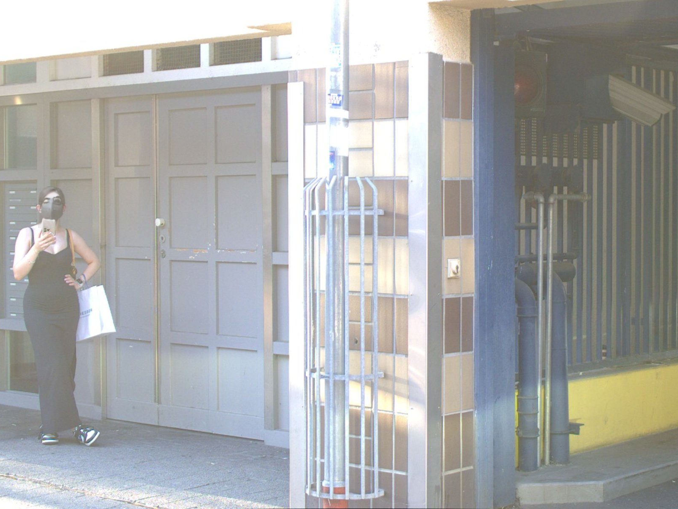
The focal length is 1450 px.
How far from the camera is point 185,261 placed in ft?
30.8

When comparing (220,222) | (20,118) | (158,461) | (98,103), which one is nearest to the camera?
(158,461)

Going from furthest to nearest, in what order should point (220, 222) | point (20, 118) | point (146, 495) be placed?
point (20, 118)
point (220, 222)
point (146, 495)

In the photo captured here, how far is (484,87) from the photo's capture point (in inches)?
250

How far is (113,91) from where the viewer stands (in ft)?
32.0

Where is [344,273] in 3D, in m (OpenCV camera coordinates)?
(0.02, 0.08, 6.24)

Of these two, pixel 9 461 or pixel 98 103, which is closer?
pixel 9 461

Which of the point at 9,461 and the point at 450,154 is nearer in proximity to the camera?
the point at 450,154

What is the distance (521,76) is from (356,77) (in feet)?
2.92

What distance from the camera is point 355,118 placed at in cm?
632

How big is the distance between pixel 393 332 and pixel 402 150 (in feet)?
2.56

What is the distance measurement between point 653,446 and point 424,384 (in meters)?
2.43

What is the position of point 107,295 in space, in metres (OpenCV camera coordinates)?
(-1.42, 0.25, 8.95)

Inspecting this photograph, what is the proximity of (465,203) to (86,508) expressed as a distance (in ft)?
8.13

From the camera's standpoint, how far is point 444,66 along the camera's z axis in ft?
20.1

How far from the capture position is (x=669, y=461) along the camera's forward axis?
25.0 feet

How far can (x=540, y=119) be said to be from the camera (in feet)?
23.1

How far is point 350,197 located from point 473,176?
54 cm

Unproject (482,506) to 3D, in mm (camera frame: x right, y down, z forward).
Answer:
(627, 1098, 6361)

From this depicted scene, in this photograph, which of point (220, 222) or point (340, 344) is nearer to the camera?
point (340, 344)

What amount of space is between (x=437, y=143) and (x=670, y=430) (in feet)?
9.68

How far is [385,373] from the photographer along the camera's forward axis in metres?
6.28

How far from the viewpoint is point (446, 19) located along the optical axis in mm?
6158
